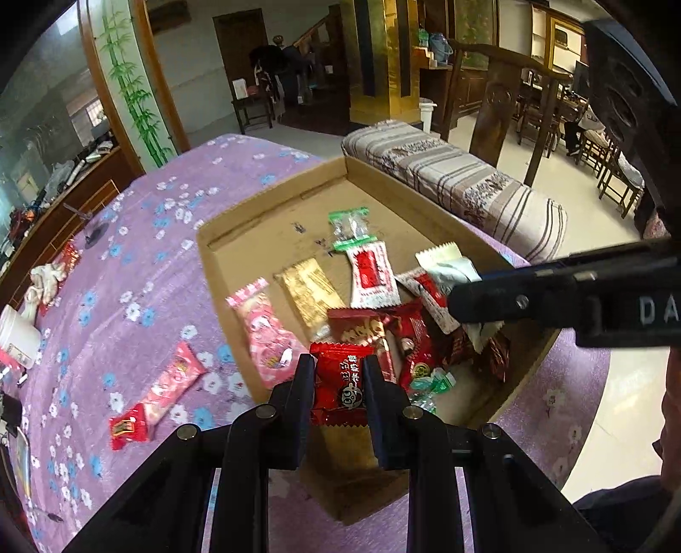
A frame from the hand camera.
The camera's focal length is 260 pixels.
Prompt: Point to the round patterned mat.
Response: This photo doesn't show any round patterned mat.

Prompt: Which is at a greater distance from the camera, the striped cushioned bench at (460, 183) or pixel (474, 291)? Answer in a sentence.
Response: Between the striped cushioned bench at (460, 183) and pixel (474, 291), the one lying at greater depth is the striped cushioned bench at (460, 183).

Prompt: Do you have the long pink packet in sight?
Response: yes

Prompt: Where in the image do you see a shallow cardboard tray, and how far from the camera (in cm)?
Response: (256, 213), 28.8 centimetres

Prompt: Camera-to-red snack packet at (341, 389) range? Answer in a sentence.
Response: From the viewpoint of this photo, the red snack packet at (341, 389) is 10.9 centimetres away.

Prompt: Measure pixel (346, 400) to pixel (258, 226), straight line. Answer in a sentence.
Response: The distance of pixel (346, 400) from pixel (258, 226) is about 24.6 centimetres.

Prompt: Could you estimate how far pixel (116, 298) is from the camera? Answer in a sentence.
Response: Measured from the camera, pixel (116, 298) is 27.0 centimetres away.

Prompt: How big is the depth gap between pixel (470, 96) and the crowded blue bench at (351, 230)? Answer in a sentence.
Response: I can't spot any crowded blue bench.

